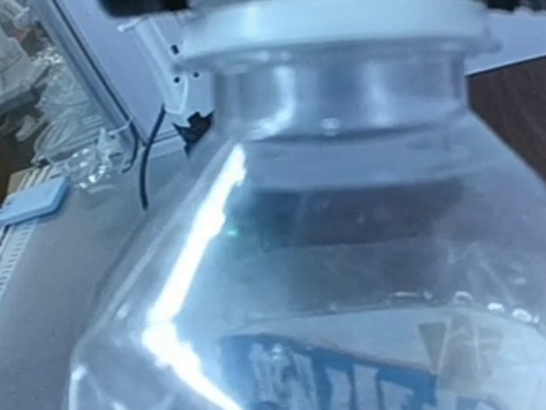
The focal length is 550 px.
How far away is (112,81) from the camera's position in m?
0.767

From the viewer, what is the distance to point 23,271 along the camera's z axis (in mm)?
742

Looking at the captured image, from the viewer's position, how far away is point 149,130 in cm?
82.0

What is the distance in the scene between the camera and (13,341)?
0.641 m

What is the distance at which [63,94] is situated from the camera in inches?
40.42

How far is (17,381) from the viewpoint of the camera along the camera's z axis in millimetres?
584

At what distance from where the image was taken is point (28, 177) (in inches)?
38.16

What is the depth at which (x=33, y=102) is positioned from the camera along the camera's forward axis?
1.287m
